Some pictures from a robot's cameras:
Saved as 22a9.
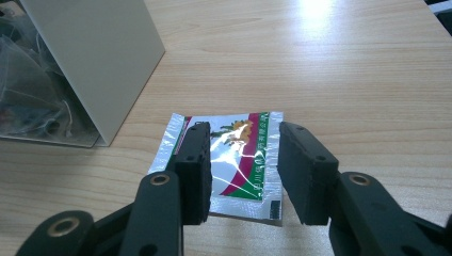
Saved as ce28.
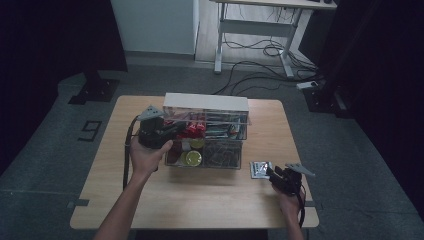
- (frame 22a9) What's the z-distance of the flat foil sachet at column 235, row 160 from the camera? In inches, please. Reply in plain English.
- Around 5.6 inches.
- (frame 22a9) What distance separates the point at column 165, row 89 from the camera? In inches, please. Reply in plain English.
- 8.3 inches, roughly.
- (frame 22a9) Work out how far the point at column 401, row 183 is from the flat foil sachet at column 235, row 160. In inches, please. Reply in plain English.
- My estimate is 3.6 inches.
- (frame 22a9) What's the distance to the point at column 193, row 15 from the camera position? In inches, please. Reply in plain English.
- Depth: 11.6 inches.
